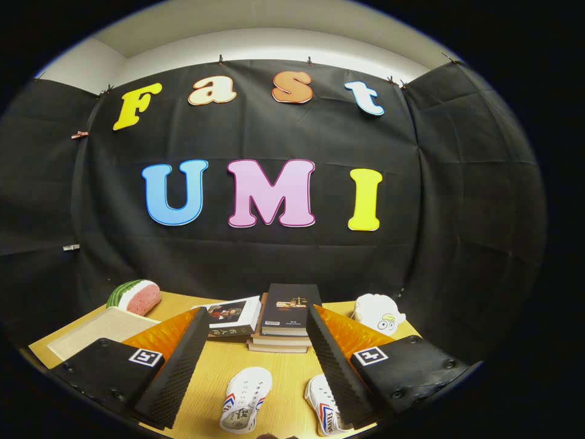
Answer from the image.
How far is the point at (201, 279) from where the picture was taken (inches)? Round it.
33
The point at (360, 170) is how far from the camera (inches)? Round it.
35
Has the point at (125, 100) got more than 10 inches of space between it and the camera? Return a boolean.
True
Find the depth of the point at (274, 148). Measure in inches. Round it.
32
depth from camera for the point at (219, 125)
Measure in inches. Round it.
31
